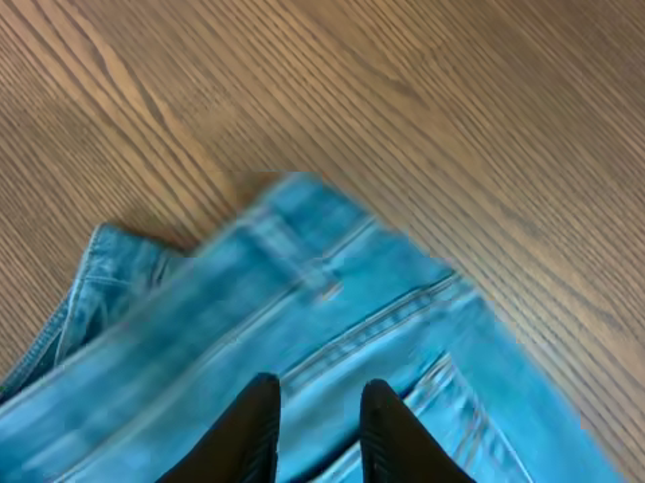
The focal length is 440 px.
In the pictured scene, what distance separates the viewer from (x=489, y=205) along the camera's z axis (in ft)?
0.852

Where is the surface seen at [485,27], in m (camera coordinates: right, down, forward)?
(0.103, -0.135, 0.273)

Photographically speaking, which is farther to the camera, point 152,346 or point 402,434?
point 152,346

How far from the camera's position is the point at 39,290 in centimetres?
24.2

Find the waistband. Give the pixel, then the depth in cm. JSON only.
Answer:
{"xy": [285, 242], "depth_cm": 24.3}

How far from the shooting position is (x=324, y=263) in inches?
9.52

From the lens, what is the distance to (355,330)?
0.782ft

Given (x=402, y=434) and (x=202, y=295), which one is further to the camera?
(x=202, y=295)

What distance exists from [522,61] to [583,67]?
0.040 m

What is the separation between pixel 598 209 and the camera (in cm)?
26.3

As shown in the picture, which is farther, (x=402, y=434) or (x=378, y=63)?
(x=378, y=63)

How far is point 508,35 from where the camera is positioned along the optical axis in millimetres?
273

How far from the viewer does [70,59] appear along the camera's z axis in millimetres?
257

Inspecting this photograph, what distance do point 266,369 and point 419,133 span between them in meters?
0.163

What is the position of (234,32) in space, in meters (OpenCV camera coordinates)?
(-0.053, -0.126, 0.264)

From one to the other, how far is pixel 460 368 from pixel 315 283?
9.4cm

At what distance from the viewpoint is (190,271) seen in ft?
0.789

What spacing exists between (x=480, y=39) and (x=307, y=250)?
0.564ft
